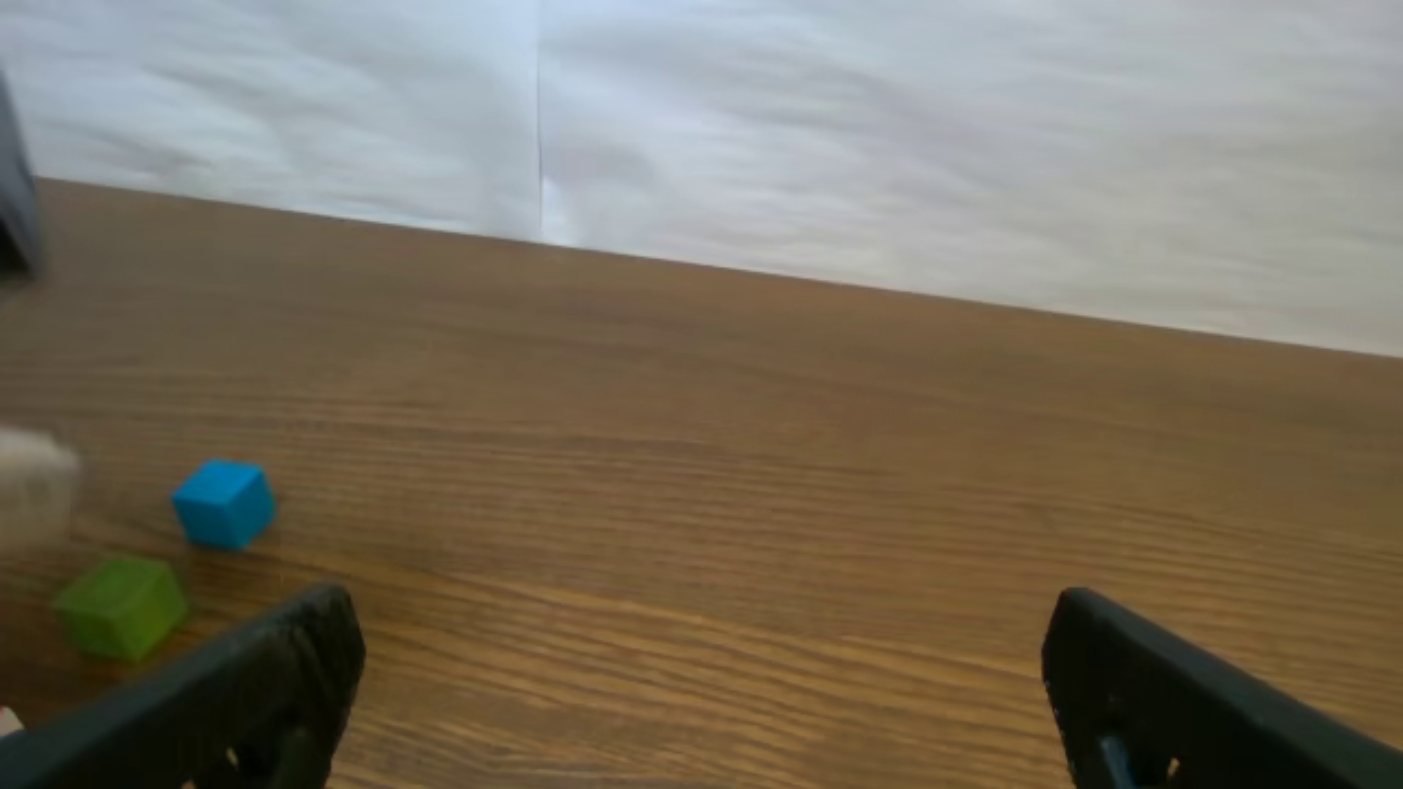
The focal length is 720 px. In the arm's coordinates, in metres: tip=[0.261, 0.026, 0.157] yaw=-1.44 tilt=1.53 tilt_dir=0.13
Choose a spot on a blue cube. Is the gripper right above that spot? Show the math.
Blue cube: at (226, 507)
Spot straight below the gripper: below the picture
Offset right in the picture ≈ -0.200 m
Offset up in the picture ≈ 0.171 m
Picture right, in the arm's axes = (cos(yaw), sin(yaw)) = (cos(-1.44), sin(-1.44)) = (0.130, -0.991)
Picture up, in the arm's axes = (-sin(yaw), cos(yaw)) = (0.991, 0.130)
Move = offset right * picture right + offset up * picture up = -0.200 * (0.130, -0.991) + 0.171 * (0.991, 0.130) = (0.143, 0.220) m
New position = tip + move = (0.261, 0.026) + (0.143, 0.220) = (0.404, 0.246) m
Distance to move = sqrt(0.143^2 + 0.220^2) = 0.262 m
Lined up (within 0.02 m)? 0.262 >= 0.02, so no
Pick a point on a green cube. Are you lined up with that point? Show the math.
Green cube: at (119, 605)
Spot straight below the gripper: below the picture
Offset right in the picture ≈ -0.202 m
Offset up in the picture ≈ 0.109 m
Picture right, in the arm's axes = (cos(yaw), sin(yaw)) = (cos(-1.44), sin(-1.44)) = (0.130, -0.991)
Picture up, in the arm's axes = (-sin(yaw), cos(yaw)) = (0.991, 0.130)
Move = offset right * picture right + offset up * picture up = -0.202 * (0.130, -0.991) + 0.109 * (0.991, 0.130) = (0.082, 0.214) m
New position = tip + move = (0.261, 0.026) + (0.082, 0.214) = (0.343, 0.240) m
Distance to move = sqrt(0.082^2 + 0.214^2) = 0.229 m
Lined up (within 0.02 m)? 0.229 >= 0.02, so no
